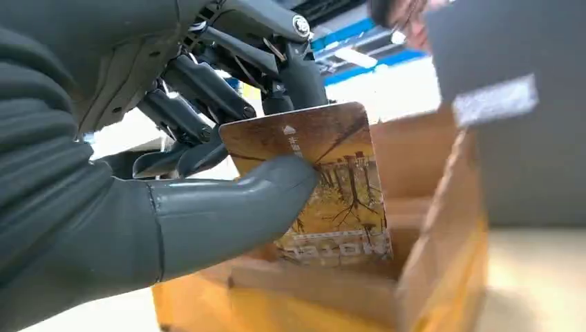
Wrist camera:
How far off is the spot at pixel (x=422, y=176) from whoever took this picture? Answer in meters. 0.213 m.
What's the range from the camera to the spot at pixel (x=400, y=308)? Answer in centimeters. Approximately 10.7 cm.
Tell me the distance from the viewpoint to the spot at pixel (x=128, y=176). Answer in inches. Estimated at 36.8 in.
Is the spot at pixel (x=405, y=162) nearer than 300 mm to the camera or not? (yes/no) Yes.
